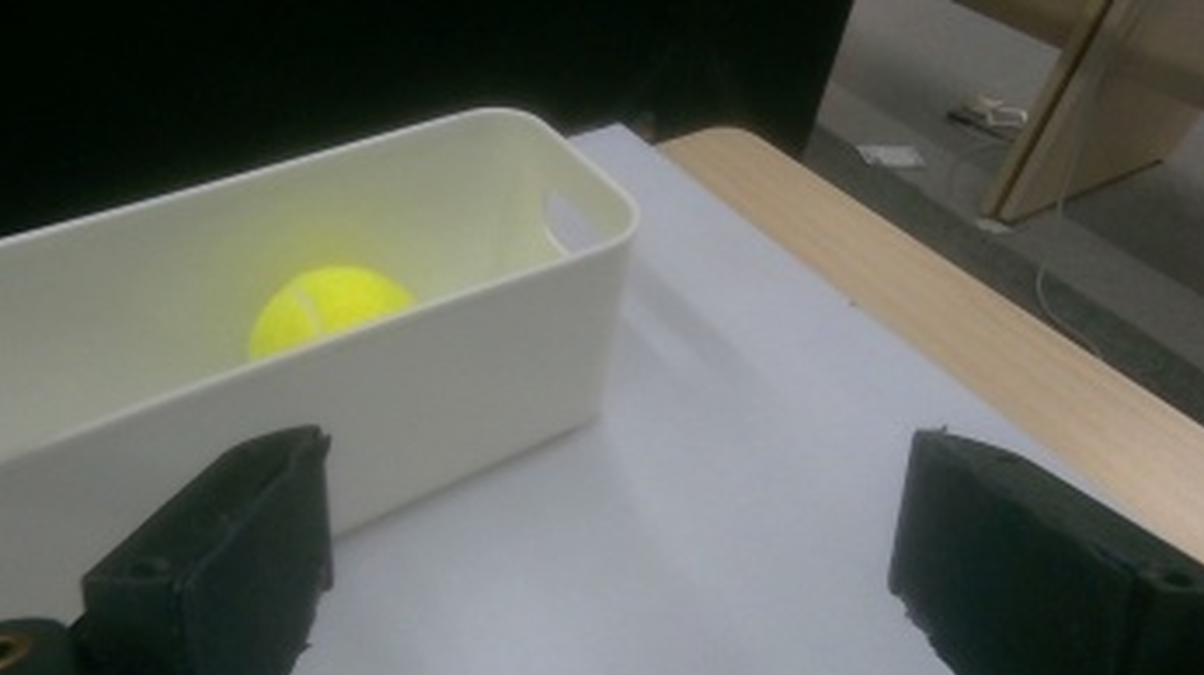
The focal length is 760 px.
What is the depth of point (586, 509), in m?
0.28
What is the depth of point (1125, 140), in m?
1.55
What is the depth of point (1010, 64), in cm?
202.3
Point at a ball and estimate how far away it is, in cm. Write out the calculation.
Pixel: (325, 307)
Edge pixels: (252, 328), (389, 278)
Apparent size = sqrt((389 - 252)^2 + (328 - 278)^2) = 146 px
Physical size: about 5.3 cm
Distance from the camera = focal length * physical size / apparent size = 760 * 5.3 / 146 = 27.6 cm
